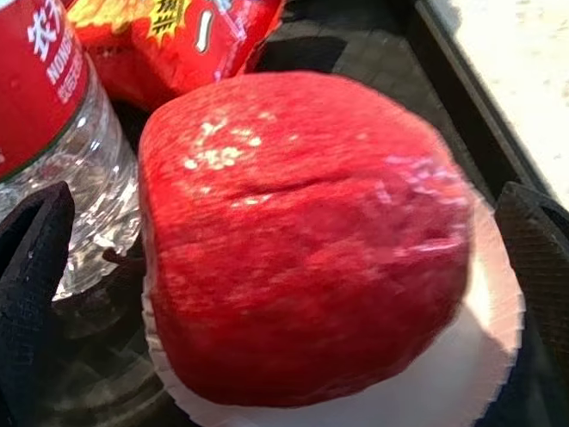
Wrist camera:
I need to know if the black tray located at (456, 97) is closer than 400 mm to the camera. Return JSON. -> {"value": true}
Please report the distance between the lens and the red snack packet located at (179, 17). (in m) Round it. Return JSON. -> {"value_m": 0.18}
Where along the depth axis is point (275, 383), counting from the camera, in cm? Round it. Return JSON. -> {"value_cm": 11}
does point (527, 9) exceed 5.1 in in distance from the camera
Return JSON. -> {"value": true}
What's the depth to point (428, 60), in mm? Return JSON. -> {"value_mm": 220}
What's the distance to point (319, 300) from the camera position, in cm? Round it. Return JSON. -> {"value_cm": 11}
